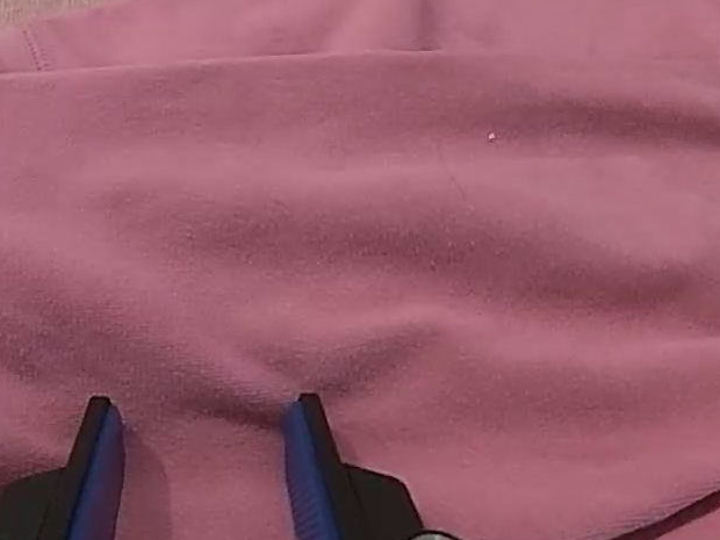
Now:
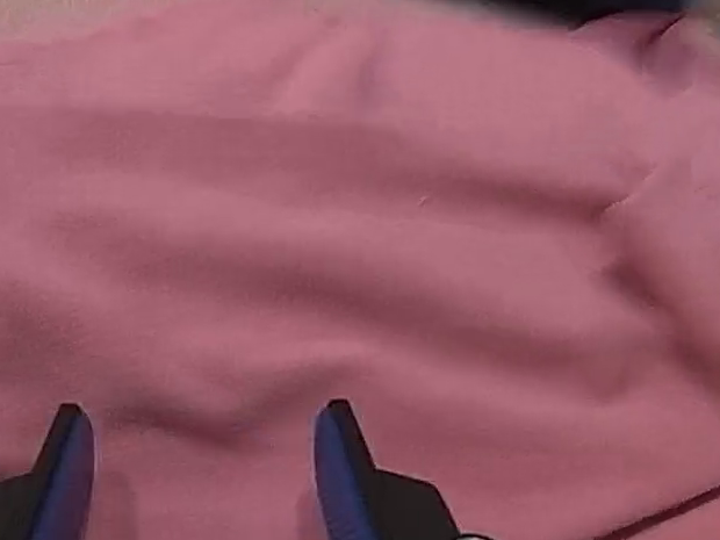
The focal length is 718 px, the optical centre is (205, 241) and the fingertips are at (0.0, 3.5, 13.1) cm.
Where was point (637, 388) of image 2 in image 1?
out of view
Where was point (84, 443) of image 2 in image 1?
[115, 434]
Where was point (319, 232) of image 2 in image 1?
[374, 188]
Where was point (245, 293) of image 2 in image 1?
[296, 262]
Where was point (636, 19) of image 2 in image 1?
out of view
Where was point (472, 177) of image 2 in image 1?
[545, 108]
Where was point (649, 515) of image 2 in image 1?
out of view
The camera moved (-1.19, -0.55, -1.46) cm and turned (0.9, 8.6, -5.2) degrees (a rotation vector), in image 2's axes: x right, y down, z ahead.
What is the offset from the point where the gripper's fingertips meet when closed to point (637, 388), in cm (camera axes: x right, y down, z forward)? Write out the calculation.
In image 1: out of view, so can't triangulate
Depth by eye ≈ 14.7 cm
Right of the camera ≈ 10.4 cm
Down from the camera ≈ 3.5 cm
From the fingertips = (right, down, depth) - fingertips = (10.4, 3.5, 14.7) - (0.0, 3.5, 13.1) = (10.4, 0.0, 1.6) cm
Between the fingers? no
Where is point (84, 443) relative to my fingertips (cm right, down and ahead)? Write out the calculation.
In image 1: (115, 434)
Lens distortion: small
Without the rotation = (115, 434) rotated by (-0.9, -8.6, 5.2) degrees = (-17, 438)
Shift in x = -17 - 84 = -101 px
Pixels from centre = -17 - 205 = -222 px
Depth = (focal length * move right - pixels from centre * move ahead) / shift = (718 * (-1.19) - (-222) * (-1.46)) / (-101) = (-854.42 - 324.12) / (-101) = -1178.54 / (-101) = 11.7 cm
Right of the camera ≈ -2.1 cm
Down from the camera ≈ 3.4 cm
From the fingertips = (right, down, depth) - fingertips = (-2.1, 3.4, 11.7) - (0.0, 3.5, 13.1) = (-2.1, -0.1, -1.4) cm
Between the fingers? maybe
